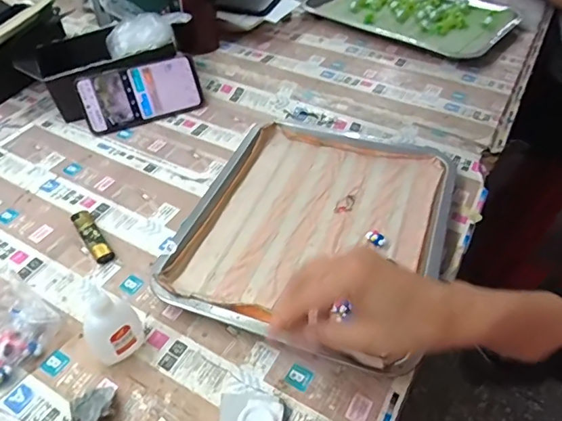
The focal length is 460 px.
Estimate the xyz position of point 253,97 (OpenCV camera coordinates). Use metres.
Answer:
(-0.040, -0.166, 0.673)

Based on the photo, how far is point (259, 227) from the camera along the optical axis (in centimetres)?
50.1

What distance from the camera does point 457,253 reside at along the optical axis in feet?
1.59

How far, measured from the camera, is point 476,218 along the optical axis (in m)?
0.51

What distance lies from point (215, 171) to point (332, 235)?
0.17 m

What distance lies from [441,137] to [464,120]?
4.3 cm

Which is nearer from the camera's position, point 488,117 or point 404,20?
point 488,117

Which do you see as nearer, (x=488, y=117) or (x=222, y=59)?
(x=488, y=117)

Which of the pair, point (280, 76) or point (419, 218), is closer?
point (419, 218)

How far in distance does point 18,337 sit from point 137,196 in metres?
0.20

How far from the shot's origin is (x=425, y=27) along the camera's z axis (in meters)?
0.76

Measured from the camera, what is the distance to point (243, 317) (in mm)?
407

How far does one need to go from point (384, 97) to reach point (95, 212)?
40.4cm

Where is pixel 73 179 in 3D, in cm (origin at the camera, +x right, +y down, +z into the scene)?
(-25.6, -3.9, 56.6)

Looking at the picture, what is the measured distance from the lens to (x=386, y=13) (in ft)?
2.60

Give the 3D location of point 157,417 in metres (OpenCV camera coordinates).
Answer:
(-0.098, 0.165, 0.366)

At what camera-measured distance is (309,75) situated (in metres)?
0.68

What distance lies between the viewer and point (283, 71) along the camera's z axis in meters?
0.69

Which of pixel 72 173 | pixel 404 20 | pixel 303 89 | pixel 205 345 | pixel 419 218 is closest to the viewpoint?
pixel 205 345

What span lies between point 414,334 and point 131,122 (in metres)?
0.49

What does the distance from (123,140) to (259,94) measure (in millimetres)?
203

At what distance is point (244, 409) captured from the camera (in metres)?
0.36

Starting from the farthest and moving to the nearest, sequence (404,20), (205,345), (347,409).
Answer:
(404,20)
(205,345)
(347,409)
